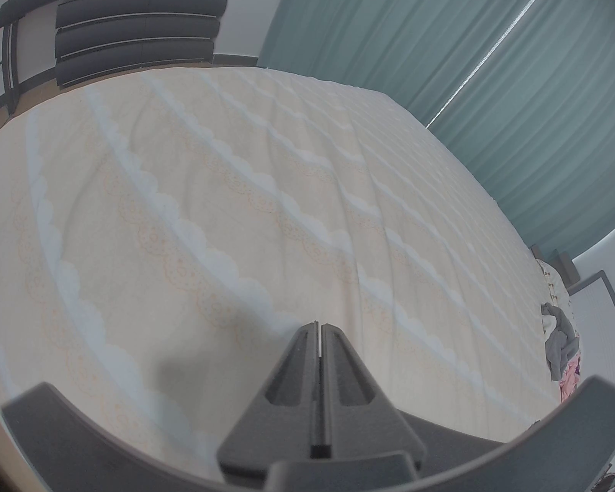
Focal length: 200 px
Please report the distance between the lens and the spot at pixel (295, 269). Give it in inches.
5.4 in

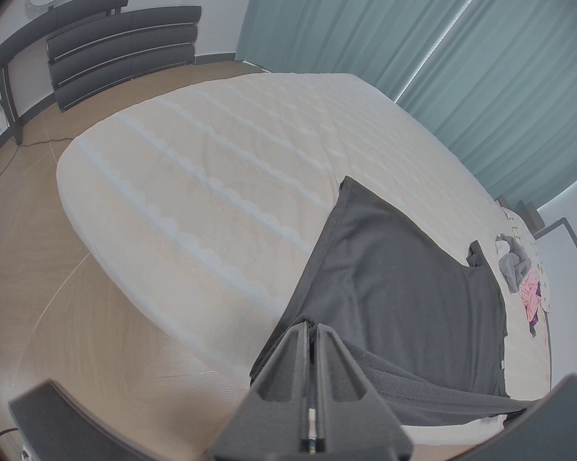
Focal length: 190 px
Please report the distance between the lens and the spot at pixel (221, 74). Give it in inches.
53.3 in

